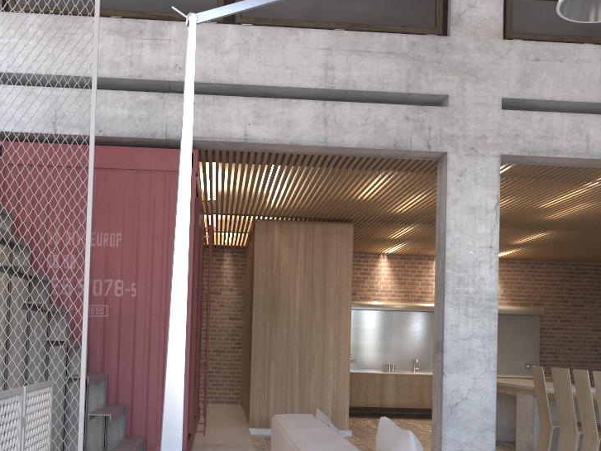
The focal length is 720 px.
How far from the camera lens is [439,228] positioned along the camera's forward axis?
7352 mm

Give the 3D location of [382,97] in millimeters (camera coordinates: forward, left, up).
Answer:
(7440, -801, 1248)

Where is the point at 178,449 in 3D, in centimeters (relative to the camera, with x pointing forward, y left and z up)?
(288, 50, -92)

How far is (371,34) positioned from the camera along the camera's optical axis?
7359mm

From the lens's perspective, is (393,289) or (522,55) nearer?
(522,55)

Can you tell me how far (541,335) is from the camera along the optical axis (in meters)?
15.2

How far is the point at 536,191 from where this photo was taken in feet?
29.6

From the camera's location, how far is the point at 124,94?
275 inches

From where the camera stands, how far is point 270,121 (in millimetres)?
7111

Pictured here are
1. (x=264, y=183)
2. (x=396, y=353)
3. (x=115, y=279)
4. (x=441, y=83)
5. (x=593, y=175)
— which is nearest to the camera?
(x=115, y=279)

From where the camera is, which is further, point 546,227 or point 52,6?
point 546,227

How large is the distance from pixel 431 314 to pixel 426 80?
26.4 feet

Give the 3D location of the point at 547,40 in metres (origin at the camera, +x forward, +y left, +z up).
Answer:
(7.64, -2.45, 1.80)

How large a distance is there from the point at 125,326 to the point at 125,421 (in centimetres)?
90

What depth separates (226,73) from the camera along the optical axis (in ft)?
23.4

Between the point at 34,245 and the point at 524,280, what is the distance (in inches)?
443

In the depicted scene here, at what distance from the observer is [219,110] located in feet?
23.2

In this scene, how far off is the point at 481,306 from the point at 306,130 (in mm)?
2391

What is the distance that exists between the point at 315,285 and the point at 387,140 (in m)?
4.06

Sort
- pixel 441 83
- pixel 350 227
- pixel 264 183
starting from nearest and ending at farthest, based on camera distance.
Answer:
pixel 441 83
pixel 264 183
pixel 350 227

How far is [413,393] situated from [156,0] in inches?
357

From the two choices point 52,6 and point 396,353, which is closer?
point 52,6

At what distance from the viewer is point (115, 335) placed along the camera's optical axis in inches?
265
